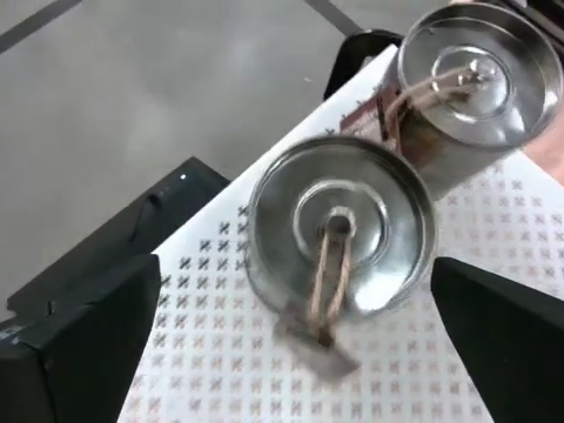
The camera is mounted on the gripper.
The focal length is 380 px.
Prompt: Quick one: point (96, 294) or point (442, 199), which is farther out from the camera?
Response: Of the pair point (442, 199) and point (96, 294), the one farther out is point (442, 199).

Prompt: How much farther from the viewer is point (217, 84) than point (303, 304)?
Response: Taking point (303, 304) as the reference, point (217, 84) is farther away by 123 cm.

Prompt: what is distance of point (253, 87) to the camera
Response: The estimated depth of point (253, 87) from the camera is 137 cm.

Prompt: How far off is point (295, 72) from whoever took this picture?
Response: Point (295, 72) lies at roughly 140 cm from the camera.

